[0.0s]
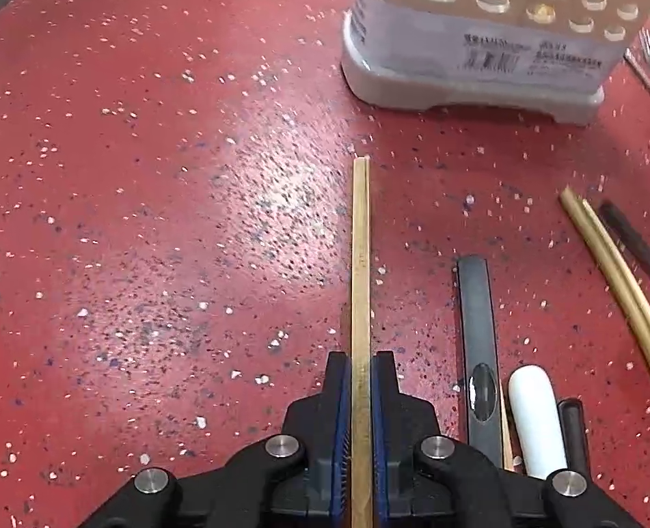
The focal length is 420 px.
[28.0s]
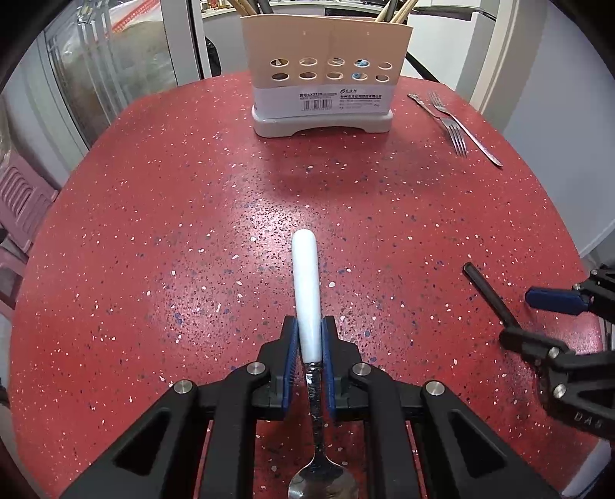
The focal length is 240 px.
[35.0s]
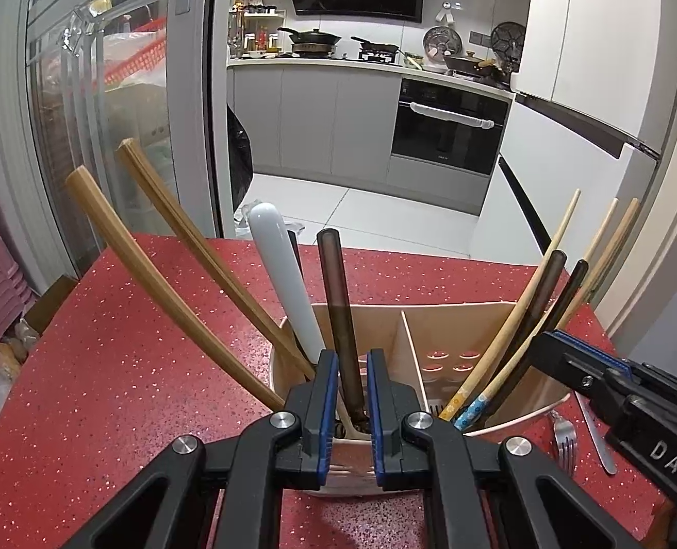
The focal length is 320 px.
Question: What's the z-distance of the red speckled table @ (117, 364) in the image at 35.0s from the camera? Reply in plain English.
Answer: Looking through the camera, the red speckled table @ (117, 364) in the image at 35.0s is about 10 inches away.

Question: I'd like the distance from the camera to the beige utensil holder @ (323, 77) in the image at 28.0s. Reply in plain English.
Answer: The beige utensil holder @ (323, 77) in the image at 28.0s has a depth from the camera of 6 inches.

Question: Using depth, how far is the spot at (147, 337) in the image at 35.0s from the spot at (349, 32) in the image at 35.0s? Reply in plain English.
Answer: The spot at (349, 32) in the image at 35.0s lies at a distance from the spot at (147, 337) in the image at 35.0s of about 88 inches.

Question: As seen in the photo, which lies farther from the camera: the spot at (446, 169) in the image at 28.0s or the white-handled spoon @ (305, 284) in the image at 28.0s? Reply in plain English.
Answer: Of the spot at (446, 169) in the image at 28.0s and the white-handled spoon @ (305, 284) in the image at 28.0s, the more remote from the camera is the spot at (446, 169) in the image at 28.0s.

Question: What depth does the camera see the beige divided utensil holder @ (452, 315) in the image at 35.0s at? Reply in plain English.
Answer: The camera is separated from the beige divided utensil holder @ (452, 315) in the image at 35.0s by 7 inches.

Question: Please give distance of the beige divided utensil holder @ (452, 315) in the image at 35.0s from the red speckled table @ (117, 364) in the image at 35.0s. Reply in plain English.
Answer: The actual distance between the beige divided utensil holder @ (452, 315) in the image at 35.0s and the red speckled table @ (117, 364) in the image at 35.0s is close to 12 inches.

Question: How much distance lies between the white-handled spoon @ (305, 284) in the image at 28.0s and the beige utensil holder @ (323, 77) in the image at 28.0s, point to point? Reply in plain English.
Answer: The distance of the white-handled spoon @ (305, 284) in the image at 28.0s from the beige utensil holder @ (323, 77) in the image at 28.0s is about 7 inches.

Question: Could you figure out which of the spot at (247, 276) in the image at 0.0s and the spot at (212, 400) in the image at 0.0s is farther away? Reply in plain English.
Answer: In terms of distance to the camera, between the spot at (247, 276) in the image at 0.0s and the spot at (212, 400) in the image at 0.0s the larger belongs to the spot at (247, 276) in the image at 0.0s.

